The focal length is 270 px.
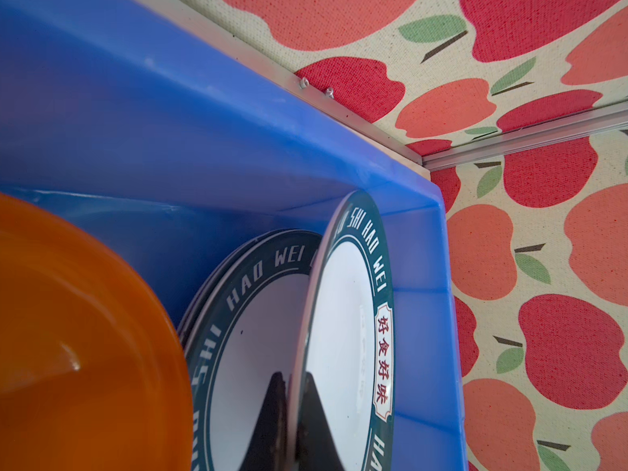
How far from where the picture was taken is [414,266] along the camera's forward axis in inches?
8.74

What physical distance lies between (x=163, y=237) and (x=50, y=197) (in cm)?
4.6

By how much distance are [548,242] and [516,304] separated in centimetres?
12.5

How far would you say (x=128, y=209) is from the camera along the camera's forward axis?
4.71 inches

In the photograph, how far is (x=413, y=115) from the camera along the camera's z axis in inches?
16.85

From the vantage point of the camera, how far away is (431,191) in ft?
0.64

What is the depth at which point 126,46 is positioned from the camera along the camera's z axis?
43mm

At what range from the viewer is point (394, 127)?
46.0 cm

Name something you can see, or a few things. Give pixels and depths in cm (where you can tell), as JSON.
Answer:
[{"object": "top green-rimmed plate", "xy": [344, 329], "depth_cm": 16.6}, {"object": "orange plate", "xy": [36, 329]}]

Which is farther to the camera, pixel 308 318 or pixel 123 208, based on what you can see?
pixel 123 208

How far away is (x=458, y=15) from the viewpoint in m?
0.25

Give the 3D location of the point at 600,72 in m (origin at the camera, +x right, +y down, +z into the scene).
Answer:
(0.375, -0.201, 0.386)

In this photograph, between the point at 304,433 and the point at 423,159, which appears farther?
the point at 423,159

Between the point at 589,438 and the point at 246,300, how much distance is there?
70.3 cm

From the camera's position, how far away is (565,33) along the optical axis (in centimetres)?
30.0

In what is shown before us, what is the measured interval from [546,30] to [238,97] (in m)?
0.38

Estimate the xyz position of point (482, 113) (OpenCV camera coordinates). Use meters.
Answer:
(0.270, -0.186, 0.459)

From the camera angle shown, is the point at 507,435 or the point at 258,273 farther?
the point at 507,435
